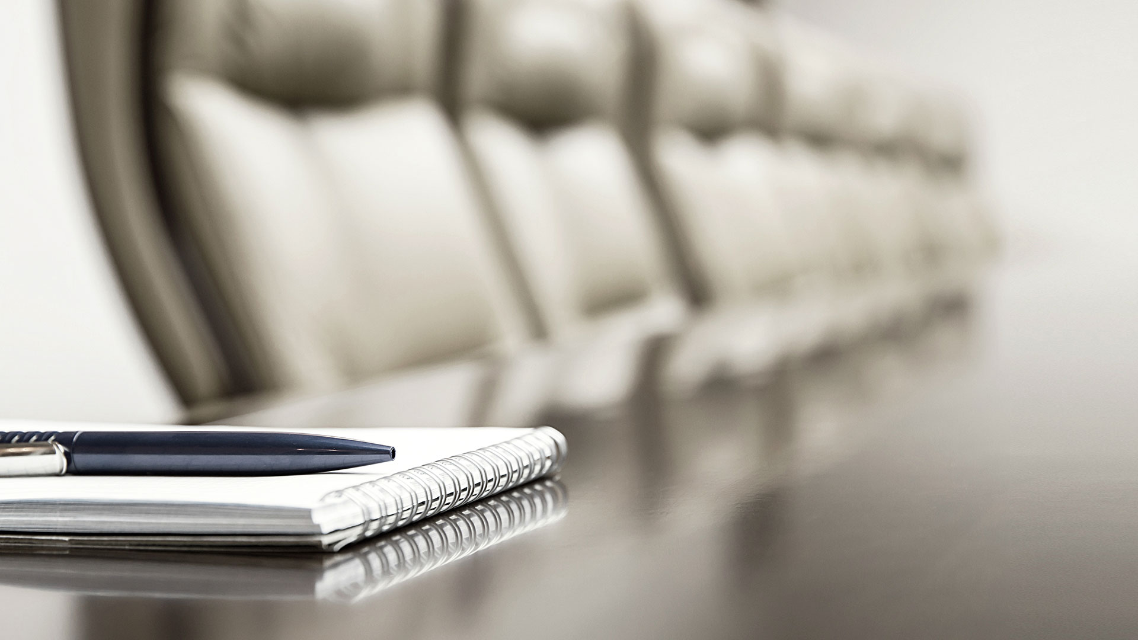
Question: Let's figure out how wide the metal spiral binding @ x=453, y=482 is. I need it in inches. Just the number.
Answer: 0.4

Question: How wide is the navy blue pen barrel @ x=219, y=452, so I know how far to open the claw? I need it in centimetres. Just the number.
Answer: 1.0

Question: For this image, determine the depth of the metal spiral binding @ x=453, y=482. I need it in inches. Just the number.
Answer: 15.3

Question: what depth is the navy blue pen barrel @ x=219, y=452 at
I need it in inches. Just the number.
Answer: 15.5

